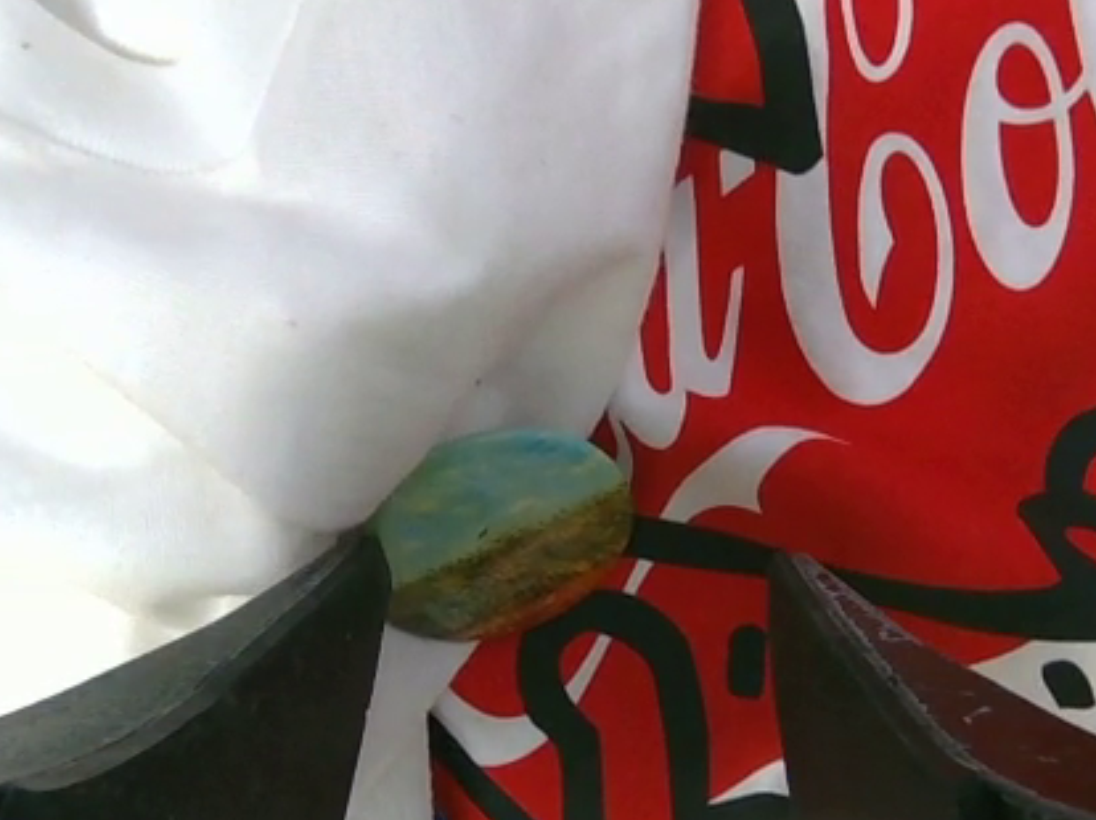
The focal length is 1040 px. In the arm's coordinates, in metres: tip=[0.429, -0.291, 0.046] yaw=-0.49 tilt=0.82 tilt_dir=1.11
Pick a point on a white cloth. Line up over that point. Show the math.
White cloth: at (274, 112)
Where the gripper would land: (576, 561)
Offset right in the picture ≈ -0.037 m
Offset up in the picture ≈ 0.061 m
Picture right, in the arm's axes = (cos(yaw), sin(yaw)) = (cos(-0.49), sin(-0.49)) = (0.882, -0.471)
Picture up, in the arm's axes = (-sin(yaw), cos(yaw)) = (0.471, 0.882)
Move = offset right × picture right + offset up × picture up = -0.037 × (0.882, -0.471) + 0.061 × (0.471, 0.882) = (-0.004, 0.071) m
New position = tip + move = (0.429, -0.291) + (-0.004, 0.071) = (0.425, -0.220) m
Distance to move = √((-0.004)² + 0.071²) = 0.071 m
Lined up before moving (within 0.02 m)? 0.071 ≥ 0.02, so no
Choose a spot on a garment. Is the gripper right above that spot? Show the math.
Garment: at (1054, 310)
Where the gripper would land: (576, 561)
Offset right in the picture ≈ 0.075 m
Offset up in the picture ≈ 0.039 m
Picture right, in the arm's axes = (cos(yaw), sin(yaw)) = (cos(-0.49), sin(-0.49)) = (0.882, -0.471)
Picture up, in the arm's axes = (-sin(yaw), cos(yaw)) = (0.471, 0.882)
Move = offset right × picture right + offset up × picture up = 0.075 × (0.882, -0.471) + 0.039 × (0.471, 0.882) = (0.085, -0.001) m
New position = tip + move = (0.429, -0.291) + (0.085, -0.001) = (0.514, -0.292) m
Distance to move = √(0.085² + (-0.001)²) = 0.085 m
Lined up (within 0.02 m)? 0.085 ≥ 0.02, so no
